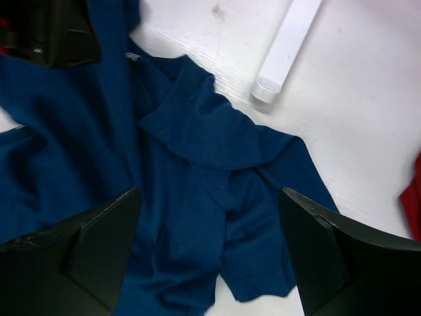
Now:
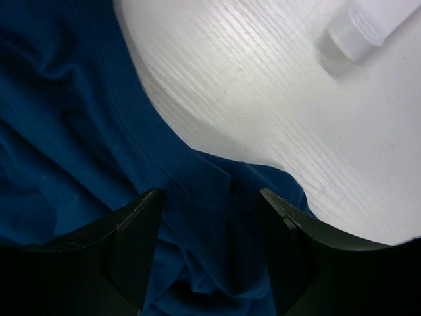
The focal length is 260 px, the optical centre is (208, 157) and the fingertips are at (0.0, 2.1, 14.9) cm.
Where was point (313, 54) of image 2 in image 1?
[249, 106]
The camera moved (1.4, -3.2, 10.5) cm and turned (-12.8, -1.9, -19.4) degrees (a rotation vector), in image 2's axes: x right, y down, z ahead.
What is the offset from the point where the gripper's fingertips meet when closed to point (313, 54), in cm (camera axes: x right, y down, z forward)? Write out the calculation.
In image 1: (249, 106)
Lens distortion: small
Corrected for the turn = (249, 106) rotated by (12.8, 1.9, 19.4) degrees = (287, 62)
Shift in x = 287 - 313 = -26 px
Pixels from centre = 287 - 208 = 79 px
Depth = (focal length × move right - pixels from centre × move ahead) / shift = (260 × 1.4 - 79 × 10.5) / (-26) = (364 - 829.5) / (-26) = -465.5 / (-26) = 17.9 cm
Right of the camera = (x - centre x) × depth / focal length = (313 - 208) × 17.9 / 260 = 7.2 cm
Down from the camera = (y - centre y) × depth / focal length = (54 - 157) × 17.9 / 260 = -7.1 cm
Offset = (right, down, depth) - fingertips = (7.2, -7.1, 17.9) - (0.0, 2.1, 14.9) = (7.2, -9.2, 3.0) cm
Between the fingers? no
